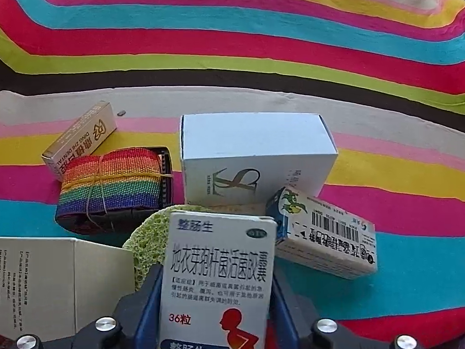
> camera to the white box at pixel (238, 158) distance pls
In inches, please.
5.3 in
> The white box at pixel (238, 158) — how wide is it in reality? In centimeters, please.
5.1 cm
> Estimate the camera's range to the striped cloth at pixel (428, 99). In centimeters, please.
29.9 cm
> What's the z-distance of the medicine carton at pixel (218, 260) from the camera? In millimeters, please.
98 mm
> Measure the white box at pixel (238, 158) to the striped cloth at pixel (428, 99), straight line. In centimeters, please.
36.8 cm
